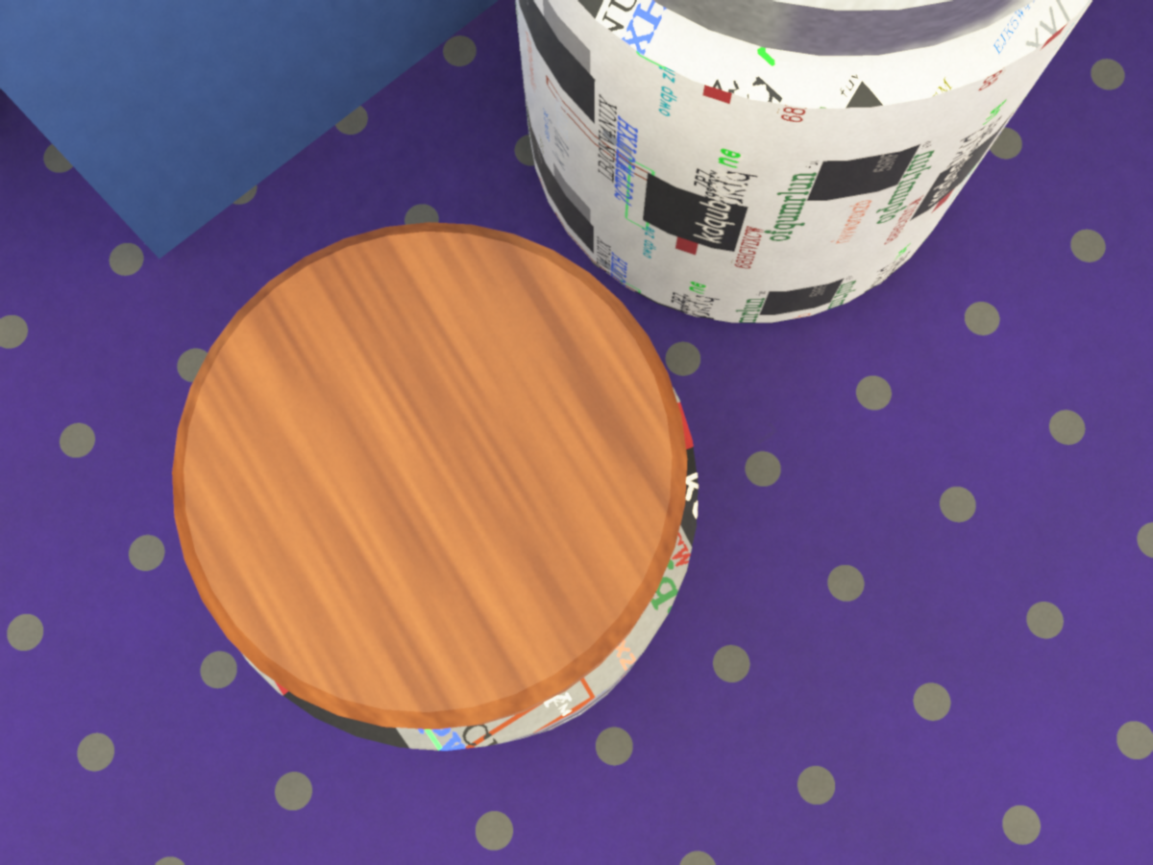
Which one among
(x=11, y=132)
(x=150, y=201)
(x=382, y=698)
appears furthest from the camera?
(x=11, y=132)

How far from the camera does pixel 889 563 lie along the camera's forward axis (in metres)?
0.260

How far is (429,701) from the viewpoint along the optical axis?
0.521 ft

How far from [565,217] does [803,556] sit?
0.080m

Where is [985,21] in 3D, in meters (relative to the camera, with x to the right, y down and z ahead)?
(0.050, -0.050, 0.165)

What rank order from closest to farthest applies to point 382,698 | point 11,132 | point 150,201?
point 382,698
point 150,201
point 11,132

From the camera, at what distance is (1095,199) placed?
0.903ft

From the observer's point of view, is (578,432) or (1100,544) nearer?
(578,432)

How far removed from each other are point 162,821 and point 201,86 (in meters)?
0.134

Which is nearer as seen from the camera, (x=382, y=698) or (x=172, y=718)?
(x=382, y=698)

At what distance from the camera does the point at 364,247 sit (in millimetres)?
171

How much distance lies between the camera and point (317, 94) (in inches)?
10.46

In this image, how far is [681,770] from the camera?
0.252 m

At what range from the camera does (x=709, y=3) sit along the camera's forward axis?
0.529ft

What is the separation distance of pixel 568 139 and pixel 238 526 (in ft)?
0.306

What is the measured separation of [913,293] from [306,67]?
0.127m

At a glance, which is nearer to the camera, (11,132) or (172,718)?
(172,718)

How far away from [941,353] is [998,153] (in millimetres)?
45

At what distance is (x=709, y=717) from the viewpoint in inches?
10.01

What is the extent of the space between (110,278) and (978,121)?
17.3 centimetres

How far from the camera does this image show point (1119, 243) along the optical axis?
273 mm

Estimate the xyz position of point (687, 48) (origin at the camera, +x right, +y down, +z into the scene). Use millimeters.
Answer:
(14, -49, 171)

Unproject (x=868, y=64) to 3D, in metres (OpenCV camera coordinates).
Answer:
(0.037, -0.046, 0.169)
